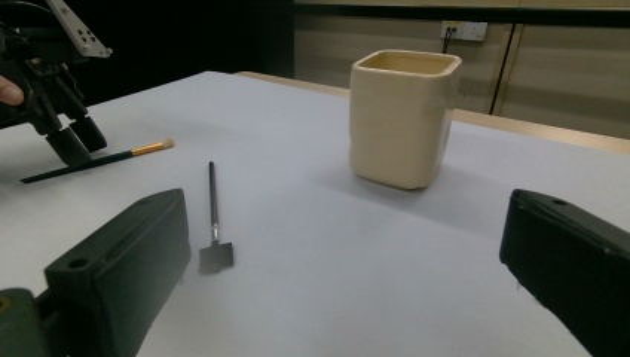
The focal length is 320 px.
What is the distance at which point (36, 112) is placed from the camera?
0.306 metres

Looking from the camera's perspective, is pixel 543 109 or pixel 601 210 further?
pixel 543 109

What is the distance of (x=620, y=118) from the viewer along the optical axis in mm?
1147

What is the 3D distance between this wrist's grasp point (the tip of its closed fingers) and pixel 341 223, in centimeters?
16.1

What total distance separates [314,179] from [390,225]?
0.097m

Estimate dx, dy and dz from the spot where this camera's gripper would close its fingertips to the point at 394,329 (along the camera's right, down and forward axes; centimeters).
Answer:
(3.8, 8.0, 7.6)

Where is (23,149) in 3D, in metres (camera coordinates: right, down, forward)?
(-0.375, -0.038, 0.413)

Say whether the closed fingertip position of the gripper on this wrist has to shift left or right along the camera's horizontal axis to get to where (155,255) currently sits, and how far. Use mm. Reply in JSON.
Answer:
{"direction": "left", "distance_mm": 44}

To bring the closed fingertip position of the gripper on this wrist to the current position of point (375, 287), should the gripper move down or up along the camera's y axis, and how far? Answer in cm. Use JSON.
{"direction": "down", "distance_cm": 6.4}

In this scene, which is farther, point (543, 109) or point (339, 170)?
point (543, 109)

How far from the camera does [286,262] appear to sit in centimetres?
23.7

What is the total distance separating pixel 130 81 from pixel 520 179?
101.5cm

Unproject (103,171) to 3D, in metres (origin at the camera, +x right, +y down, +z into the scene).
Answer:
(-0.236, -0.008, 0.360)

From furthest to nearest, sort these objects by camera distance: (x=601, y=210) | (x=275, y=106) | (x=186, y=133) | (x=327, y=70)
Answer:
(x=327, y=70)
(x=275, y=106)
(x=186, y=133)
(x=601, y=210)

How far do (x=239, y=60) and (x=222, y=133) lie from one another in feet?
3.060

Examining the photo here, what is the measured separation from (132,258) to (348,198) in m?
0.246

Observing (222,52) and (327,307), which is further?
(222,52)

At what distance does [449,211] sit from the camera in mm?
276

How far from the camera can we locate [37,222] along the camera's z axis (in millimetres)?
287

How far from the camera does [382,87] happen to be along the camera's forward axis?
259 millimetres

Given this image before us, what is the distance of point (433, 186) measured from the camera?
0.309 metres

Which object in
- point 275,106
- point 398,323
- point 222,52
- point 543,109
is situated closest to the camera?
point 398,323

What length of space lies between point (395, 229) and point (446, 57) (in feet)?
0.544

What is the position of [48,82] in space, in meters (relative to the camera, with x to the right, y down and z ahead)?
(-0.282, -0.102, 0.339)

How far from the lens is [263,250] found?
9.74 inches

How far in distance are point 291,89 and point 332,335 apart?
0.468m

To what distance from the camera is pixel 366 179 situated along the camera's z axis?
32.5 cm
